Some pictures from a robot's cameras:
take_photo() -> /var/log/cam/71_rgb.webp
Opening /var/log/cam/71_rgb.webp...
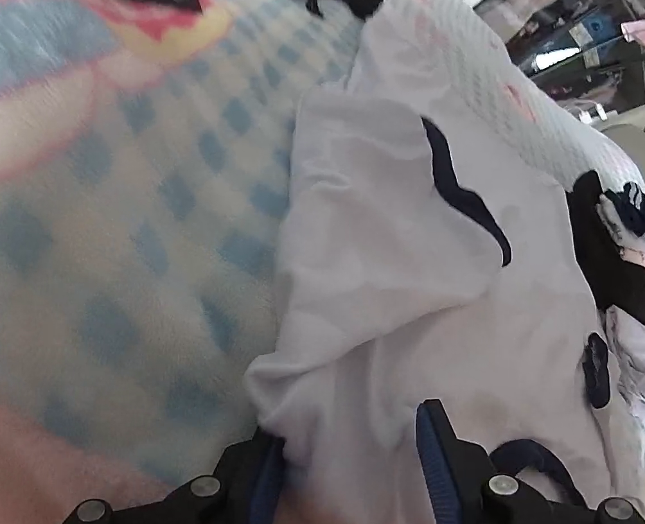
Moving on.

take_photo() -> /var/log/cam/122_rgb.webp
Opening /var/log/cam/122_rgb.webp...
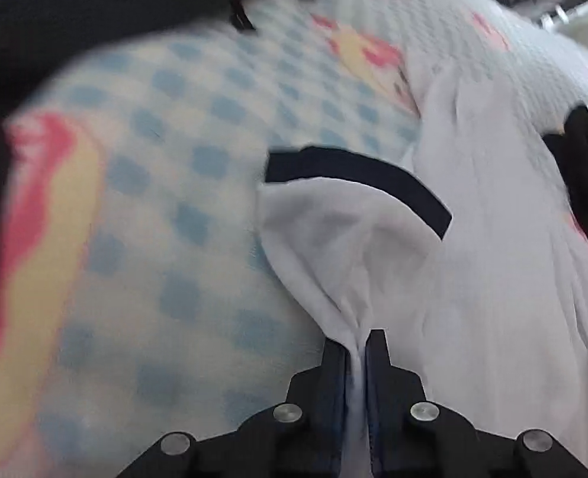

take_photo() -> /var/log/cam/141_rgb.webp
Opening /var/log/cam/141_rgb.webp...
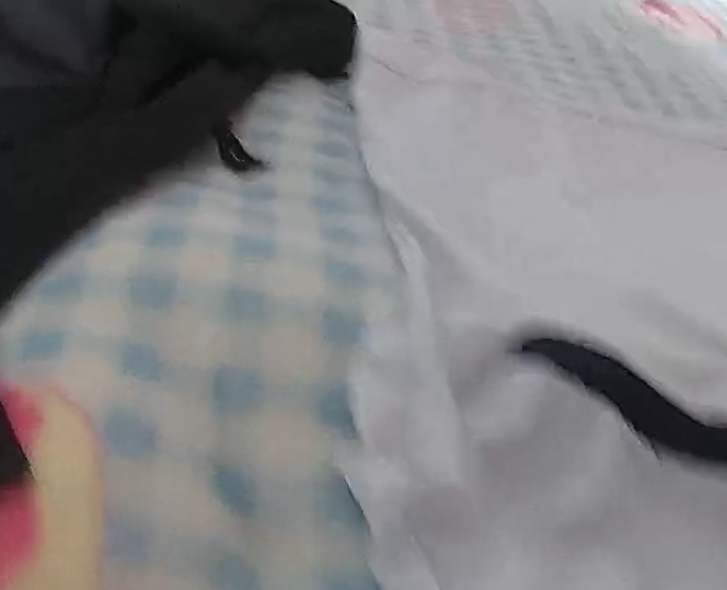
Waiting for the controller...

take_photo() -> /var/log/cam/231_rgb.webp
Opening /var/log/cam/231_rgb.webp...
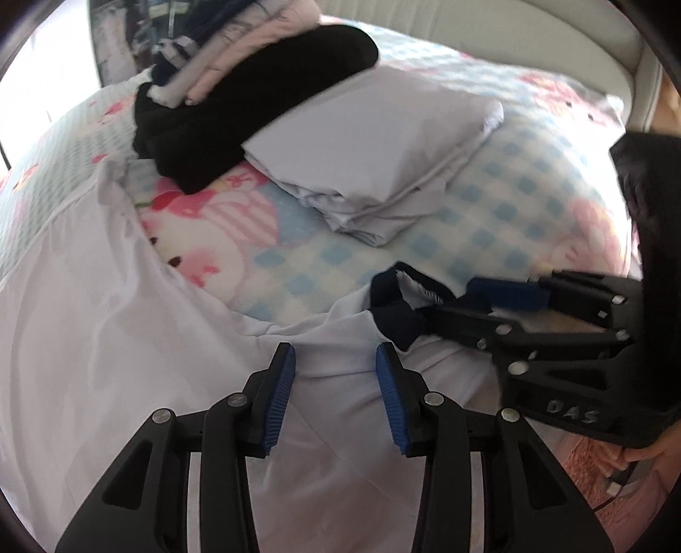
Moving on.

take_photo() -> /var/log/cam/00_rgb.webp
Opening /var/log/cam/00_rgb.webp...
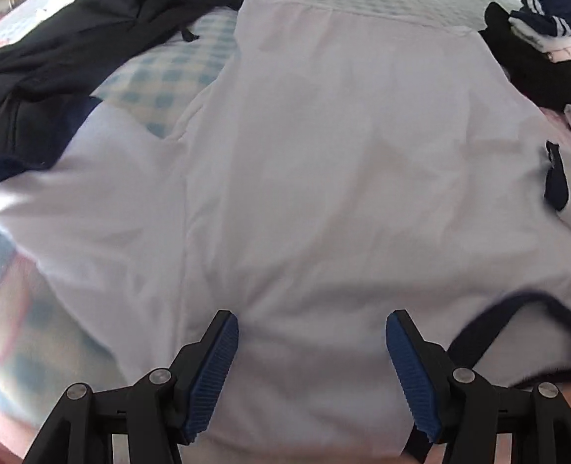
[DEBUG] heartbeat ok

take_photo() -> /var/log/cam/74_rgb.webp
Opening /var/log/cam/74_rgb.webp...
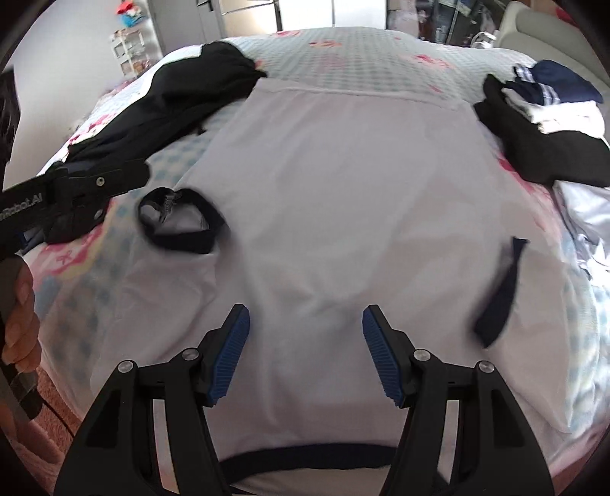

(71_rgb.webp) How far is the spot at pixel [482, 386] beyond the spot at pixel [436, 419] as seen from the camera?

6.7 cm

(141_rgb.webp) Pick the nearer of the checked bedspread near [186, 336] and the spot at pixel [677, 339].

the checked bedspread near [186, 336]

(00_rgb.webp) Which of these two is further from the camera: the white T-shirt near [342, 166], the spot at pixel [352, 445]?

the white T-shirt near [342, 166]

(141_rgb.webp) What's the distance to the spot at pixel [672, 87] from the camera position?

49.0 cm

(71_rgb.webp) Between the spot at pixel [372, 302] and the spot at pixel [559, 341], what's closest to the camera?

the spot at pixel [372, 302]

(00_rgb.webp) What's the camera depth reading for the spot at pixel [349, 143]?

17.3 cm

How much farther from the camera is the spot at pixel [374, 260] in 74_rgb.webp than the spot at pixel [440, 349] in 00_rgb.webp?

6.2 cm

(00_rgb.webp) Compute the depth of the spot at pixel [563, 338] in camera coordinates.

12.2 cm

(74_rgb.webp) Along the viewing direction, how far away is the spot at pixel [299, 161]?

20.8 cm

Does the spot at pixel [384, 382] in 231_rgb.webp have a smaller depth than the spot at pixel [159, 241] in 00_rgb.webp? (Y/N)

Y

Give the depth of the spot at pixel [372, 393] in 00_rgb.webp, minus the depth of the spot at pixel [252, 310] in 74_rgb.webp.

-2.3 cm

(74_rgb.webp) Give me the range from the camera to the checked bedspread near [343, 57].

45.9 cm

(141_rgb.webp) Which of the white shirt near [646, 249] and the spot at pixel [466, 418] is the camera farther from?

the white shirt near [646, 249]

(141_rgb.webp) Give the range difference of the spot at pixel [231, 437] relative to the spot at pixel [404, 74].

-19.8 cm

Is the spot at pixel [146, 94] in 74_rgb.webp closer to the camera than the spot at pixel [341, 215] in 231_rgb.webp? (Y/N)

N

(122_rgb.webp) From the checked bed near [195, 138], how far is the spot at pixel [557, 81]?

84.6 cm

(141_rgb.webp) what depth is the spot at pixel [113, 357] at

17.7 cm

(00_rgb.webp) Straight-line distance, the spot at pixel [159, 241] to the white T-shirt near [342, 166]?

10.4 cm

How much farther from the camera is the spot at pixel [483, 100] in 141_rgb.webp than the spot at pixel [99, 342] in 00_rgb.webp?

25.3 cm

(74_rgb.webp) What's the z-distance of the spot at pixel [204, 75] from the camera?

29.6 cm

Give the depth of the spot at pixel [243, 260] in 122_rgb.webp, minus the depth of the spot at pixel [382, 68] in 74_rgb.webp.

-25.4 cm

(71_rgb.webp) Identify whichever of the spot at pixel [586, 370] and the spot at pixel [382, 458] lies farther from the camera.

the spot at pixel [586, 370]

